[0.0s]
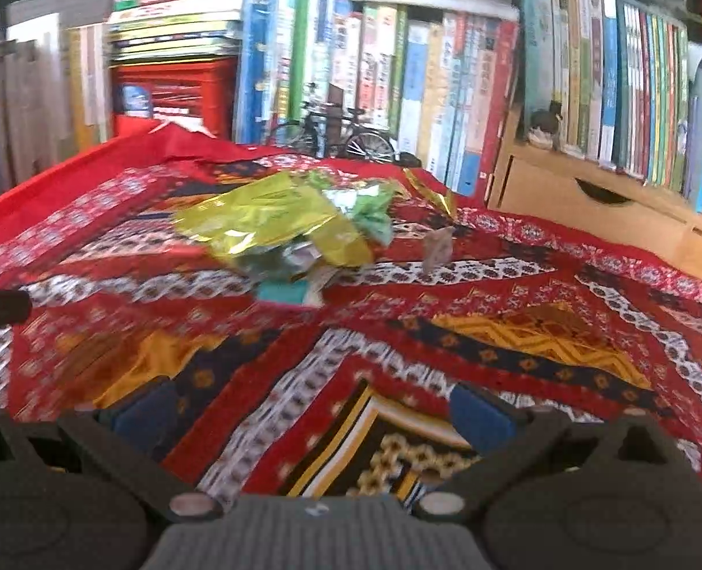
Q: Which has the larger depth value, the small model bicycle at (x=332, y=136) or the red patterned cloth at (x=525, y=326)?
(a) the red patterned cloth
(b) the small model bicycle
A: b
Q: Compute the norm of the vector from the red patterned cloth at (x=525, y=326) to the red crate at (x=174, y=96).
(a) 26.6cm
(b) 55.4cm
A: b
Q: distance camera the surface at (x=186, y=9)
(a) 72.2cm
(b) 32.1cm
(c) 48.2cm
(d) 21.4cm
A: c
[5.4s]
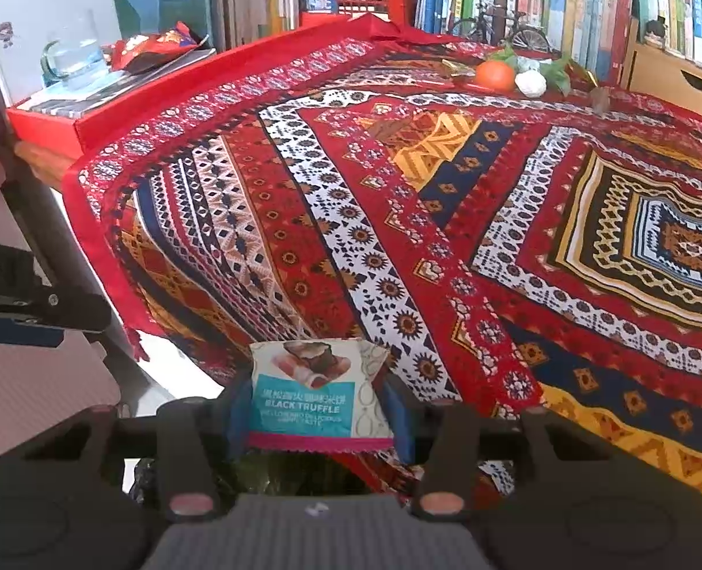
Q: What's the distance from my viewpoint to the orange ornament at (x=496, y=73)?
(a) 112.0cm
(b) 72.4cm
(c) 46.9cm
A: c
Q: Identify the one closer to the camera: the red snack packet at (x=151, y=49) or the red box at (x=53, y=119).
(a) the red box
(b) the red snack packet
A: a
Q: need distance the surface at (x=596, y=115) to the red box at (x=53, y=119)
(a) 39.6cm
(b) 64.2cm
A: b
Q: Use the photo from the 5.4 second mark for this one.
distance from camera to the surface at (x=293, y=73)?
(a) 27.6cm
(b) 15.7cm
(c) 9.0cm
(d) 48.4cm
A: d
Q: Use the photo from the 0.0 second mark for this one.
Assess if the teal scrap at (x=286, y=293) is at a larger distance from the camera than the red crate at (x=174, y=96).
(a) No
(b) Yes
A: a
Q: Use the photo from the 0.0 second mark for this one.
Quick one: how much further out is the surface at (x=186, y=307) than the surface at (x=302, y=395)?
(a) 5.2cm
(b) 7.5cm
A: a
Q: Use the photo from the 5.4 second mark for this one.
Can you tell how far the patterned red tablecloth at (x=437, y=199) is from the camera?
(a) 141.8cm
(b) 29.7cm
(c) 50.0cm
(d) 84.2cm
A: b
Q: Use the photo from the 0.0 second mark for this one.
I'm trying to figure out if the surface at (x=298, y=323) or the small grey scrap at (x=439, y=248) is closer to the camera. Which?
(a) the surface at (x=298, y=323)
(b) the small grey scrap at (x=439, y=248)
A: a
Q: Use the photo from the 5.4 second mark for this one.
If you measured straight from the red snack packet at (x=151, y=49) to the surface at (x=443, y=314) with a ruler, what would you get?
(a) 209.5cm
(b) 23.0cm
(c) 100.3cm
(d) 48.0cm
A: d
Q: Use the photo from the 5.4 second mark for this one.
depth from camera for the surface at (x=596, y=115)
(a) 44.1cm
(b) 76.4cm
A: a
